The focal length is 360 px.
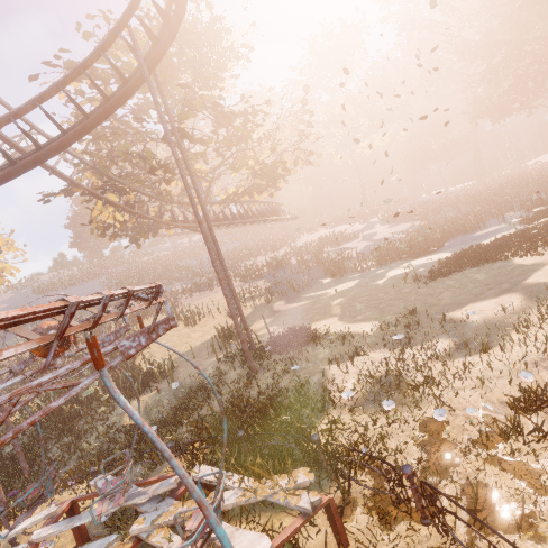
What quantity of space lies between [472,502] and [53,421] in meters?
14.4

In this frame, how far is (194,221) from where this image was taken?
24713 millimetres

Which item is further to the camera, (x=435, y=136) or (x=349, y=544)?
(x=435, y=136)

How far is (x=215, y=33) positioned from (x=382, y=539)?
24525 millimetres

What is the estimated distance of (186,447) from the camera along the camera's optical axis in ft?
28.3

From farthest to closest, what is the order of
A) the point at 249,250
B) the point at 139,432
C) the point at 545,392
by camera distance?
the point at 249,250 → the point at 139,432 → the point at 545,392

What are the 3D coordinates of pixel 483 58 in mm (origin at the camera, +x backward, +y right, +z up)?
(-40982, 25353, 26045)

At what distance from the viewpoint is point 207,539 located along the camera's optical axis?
399cm

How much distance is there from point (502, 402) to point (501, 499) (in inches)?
97.6

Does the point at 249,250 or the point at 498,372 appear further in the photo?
the point at 249,250

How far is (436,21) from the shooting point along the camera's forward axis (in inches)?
1717

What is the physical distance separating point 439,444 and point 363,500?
170 centimetres

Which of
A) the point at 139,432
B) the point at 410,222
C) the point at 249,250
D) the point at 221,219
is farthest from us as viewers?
the point at 249,250

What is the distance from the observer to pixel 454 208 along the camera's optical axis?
38.5m

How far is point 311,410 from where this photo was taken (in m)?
8.18

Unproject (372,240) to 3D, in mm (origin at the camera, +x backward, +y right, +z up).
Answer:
(-35186, 9827, 3360)

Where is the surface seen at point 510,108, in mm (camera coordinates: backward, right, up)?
(-41904, 29152, 20447)

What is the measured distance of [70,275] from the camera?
61.6 metres

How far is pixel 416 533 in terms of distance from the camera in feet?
15.5

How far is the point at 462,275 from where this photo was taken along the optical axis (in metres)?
14.6

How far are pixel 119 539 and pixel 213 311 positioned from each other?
71.2 ft

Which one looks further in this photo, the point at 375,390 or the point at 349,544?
the point at 375,390

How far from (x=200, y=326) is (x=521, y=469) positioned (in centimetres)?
2162
